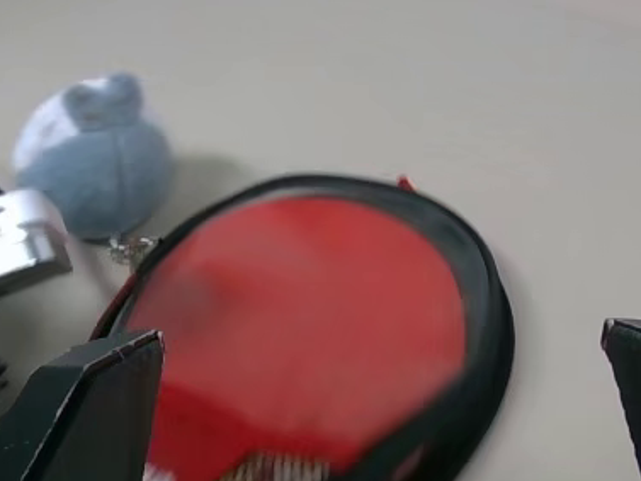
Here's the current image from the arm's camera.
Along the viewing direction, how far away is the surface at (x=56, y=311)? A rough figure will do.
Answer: about 32 centimetres
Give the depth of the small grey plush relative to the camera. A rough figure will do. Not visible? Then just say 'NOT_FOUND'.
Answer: about 33 centimetres
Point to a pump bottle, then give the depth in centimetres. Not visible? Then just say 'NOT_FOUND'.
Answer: NOT_FOUND
